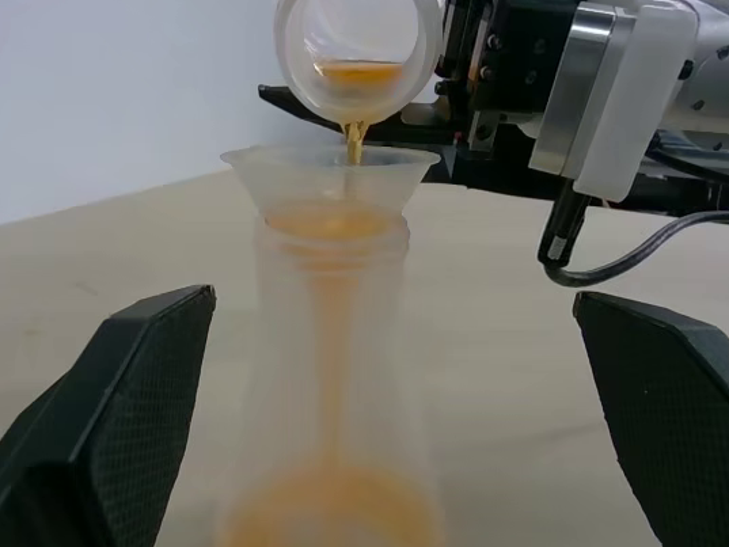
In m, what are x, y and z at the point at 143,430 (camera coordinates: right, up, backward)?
(-0.028, -0.020, -0.068)

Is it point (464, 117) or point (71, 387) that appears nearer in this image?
point (71, 387)

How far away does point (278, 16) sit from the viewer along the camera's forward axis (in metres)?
0.179

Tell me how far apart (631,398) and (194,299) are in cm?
7.3

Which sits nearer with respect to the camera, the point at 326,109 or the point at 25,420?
the point at 25,420

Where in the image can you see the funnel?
[329, 174]

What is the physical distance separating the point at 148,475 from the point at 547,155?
13.3 centimetres

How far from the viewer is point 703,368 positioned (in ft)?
0.221

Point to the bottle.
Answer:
(334, 409)

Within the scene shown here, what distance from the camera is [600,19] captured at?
0.452ft

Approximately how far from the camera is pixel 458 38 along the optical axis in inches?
7.12

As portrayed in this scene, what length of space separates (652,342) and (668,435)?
13mm

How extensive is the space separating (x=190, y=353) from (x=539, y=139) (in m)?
0.116

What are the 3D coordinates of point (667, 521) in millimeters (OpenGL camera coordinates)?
(42, -34, -73)

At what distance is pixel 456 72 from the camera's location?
19.2cm

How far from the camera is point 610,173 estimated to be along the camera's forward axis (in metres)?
0.147

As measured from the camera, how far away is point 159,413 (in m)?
0.072

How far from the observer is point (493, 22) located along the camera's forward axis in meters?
0.171

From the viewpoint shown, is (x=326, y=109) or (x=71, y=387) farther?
(x=326, y=109)
